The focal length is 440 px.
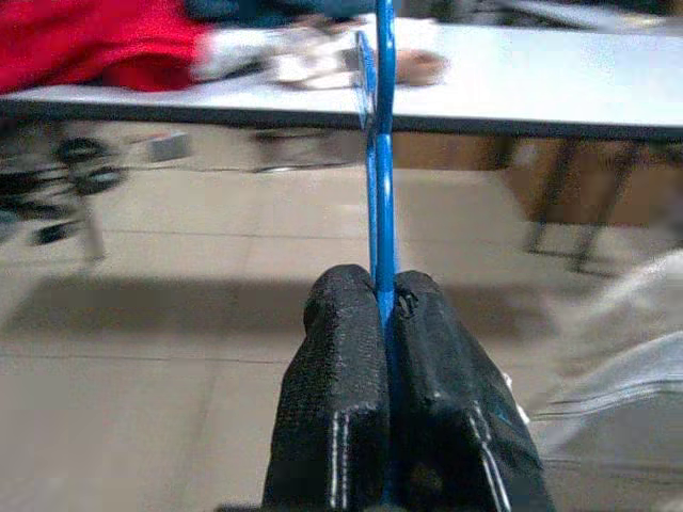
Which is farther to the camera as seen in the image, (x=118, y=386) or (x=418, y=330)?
(x=118, y=386)

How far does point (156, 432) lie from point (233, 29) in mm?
741

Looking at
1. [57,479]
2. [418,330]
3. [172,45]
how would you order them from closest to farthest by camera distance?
[418,330], [172,45], [57,479]

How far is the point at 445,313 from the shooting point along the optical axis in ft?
0.241

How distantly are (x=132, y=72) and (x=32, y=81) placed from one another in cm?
10.6

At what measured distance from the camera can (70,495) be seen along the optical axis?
2.531 feet

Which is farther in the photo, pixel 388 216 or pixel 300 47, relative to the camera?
pixel 300 47

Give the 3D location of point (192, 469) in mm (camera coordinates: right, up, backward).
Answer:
(-283, -393, -812)

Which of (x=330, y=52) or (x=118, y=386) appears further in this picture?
(x=118, y=386)

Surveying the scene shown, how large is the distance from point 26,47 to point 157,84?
5.29 inches

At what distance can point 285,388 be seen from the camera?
2.57 inches

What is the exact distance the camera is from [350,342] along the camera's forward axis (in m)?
0.066

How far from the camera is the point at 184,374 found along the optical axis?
947 mm

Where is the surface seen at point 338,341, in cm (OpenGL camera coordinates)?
(-0.1, -1.2, -6.6)

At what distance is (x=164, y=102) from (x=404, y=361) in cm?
46.0

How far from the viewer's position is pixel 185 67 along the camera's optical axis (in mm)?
461

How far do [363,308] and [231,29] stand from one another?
54.3 centimetres

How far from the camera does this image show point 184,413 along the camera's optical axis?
2.903ft

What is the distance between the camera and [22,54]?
448mm

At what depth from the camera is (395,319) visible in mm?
77

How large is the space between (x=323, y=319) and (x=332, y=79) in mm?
481

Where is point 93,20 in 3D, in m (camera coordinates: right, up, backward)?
(-0.262, 0.252, -0.452)

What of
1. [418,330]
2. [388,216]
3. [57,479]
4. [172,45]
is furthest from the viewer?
[57,479]
